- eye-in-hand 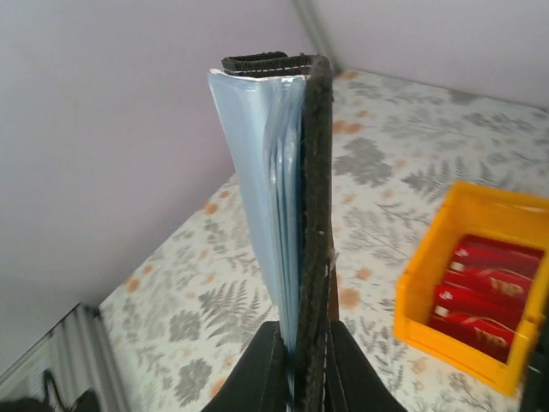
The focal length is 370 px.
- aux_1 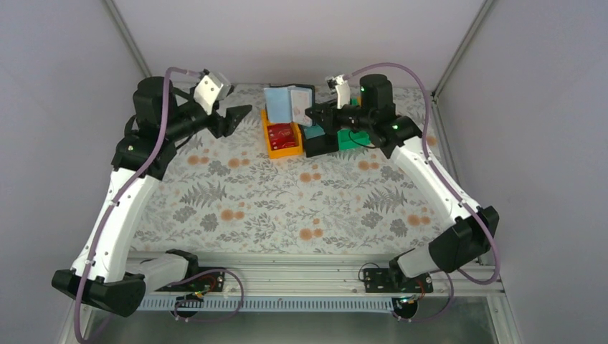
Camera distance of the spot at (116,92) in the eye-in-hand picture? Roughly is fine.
About 63 cm
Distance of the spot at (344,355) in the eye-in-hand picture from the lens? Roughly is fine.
About 7 cm
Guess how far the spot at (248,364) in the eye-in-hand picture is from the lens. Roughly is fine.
About 7 cm
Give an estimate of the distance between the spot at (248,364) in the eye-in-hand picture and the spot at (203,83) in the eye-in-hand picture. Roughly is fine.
About 69 cm
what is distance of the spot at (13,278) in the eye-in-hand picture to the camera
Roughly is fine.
About 67 cm
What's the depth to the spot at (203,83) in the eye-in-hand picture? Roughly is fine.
About 70 cm
